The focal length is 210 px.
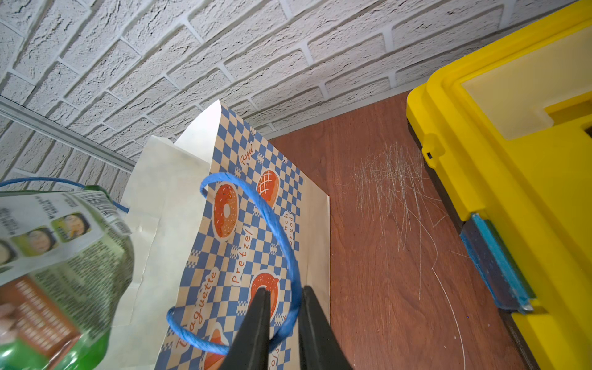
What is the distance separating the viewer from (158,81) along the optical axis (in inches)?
19.23

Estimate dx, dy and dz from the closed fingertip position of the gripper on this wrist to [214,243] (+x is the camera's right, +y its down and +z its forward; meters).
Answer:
(-0.066, 0.000, 0.091)

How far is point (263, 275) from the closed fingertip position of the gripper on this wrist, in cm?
14.6

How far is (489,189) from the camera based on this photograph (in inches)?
6.10

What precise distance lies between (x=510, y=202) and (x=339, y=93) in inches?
15.63

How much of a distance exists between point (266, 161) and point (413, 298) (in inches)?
10.58

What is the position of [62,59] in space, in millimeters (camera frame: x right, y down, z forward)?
(-489, -249, 451)

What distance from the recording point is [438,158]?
0.667 feet

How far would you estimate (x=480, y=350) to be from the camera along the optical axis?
0.786ft

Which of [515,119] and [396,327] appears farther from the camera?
[396,327]

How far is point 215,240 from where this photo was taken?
18.7 cm

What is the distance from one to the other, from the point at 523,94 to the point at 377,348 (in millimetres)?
312

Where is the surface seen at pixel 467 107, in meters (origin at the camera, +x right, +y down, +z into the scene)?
(0.160, -0.062, 0.183)

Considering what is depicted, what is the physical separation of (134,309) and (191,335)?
15.8 centimetres

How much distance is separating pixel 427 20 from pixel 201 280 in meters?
0.48

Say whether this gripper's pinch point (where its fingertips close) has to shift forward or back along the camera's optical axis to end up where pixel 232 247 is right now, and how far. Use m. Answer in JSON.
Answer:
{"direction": "forward", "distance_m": 0.108}

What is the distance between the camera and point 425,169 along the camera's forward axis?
0.34m

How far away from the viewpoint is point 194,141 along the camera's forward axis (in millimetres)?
268

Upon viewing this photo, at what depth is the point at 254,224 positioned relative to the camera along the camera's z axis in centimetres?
23.5

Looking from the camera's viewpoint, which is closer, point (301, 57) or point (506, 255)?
point (506, 255)

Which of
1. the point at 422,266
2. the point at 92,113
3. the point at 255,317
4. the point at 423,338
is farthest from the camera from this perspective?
the point at 92,113

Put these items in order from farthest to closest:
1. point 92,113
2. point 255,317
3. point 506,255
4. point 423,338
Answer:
point 92,113
point 423,338
point 506,255
point 255,317

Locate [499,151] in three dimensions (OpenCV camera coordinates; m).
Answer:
(0.164, -0.022, 0.160)

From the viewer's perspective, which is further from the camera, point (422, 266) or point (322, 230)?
point (322, 230)

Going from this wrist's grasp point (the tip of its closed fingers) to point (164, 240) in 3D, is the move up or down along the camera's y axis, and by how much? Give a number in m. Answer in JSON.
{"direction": "down", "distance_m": 0.023}

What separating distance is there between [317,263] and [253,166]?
178 millimetres

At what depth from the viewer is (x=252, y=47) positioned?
0.41 meters
